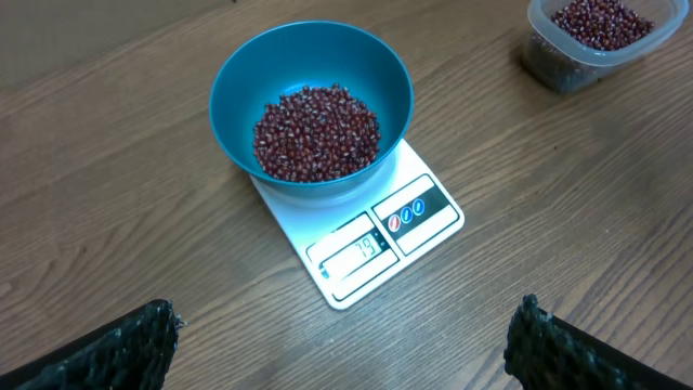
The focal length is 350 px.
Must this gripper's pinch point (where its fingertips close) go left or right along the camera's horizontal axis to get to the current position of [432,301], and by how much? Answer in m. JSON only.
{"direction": "right", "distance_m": 0.078}

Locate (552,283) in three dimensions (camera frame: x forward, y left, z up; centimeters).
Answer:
(32.6, -19.2, -8.2)

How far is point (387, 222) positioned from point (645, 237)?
258 millimetres

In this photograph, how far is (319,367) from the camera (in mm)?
299

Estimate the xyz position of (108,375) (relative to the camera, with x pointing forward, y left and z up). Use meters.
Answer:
(0.071, 0.049, -0.037)

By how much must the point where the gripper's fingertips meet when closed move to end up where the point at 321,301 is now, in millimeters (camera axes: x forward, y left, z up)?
(226, 23, -63)

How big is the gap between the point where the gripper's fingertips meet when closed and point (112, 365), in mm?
53

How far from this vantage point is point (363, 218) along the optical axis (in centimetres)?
33.2

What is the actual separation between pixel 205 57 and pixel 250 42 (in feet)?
0.567

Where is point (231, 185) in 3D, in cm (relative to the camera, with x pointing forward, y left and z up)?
(37.2, 12.3, 1.1)

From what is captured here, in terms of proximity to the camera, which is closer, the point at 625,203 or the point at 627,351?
the point at 627,351

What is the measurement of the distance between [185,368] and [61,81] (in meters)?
0.390

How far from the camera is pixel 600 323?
31.1 centimetres

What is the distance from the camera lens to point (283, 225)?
328 millimetres

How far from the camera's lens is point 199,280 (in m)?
0.331

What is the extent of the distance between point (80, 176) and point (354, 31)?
32.9 centimetres

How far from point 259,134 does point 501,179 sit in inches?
9.99

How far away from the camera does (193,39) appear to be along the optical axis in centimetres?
46.3

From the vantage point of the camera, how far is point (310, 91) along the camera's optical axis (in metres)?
0.361

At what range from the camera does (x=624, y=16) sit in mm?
414

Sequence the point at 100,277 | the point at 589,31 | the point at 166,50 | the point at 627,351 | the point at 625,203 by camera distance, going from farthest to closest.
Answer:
the point at 166,50
the point at 589,31
the point at 625,203
the point at 100,277
the point at 627,351

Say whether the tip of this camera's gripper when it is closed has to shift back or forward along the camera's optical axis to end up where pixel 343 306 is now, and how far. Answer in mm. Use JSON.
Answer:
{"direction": "forward", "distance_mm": 211}

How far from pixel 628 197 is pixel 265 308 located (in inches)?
15.00

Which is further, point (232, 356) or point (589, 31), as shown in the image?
point (589, 31)

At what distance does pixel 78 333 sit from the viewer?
31.2cm

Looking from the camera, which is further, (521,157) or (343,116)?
(521,157)

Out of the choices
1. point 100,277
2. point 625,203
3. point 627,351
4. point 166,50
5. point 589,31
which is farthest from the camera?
point 166,50
